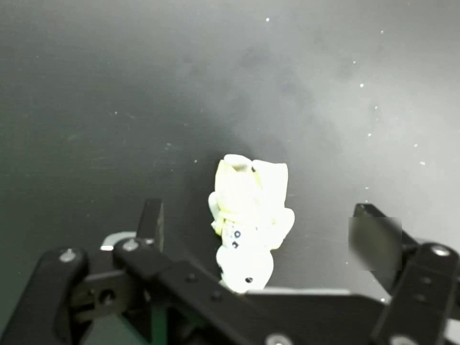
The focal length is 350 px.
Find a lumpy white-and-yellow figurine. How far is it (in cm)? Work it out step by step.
Position in the image: (251, 206)
Edges: (211, 226), (294, 215)
Size in the image = √((294 − 211)² + (226 − 215)²) = 84 px
True size ≈ 4.8 cm
Depth = focal length × true size / size in the image = 350 × 4.8 / 84 = 20.0 cm
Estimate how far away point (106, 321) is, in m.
0.237
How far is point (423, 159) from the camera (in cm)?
21.0
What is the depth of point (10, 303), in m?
0.233
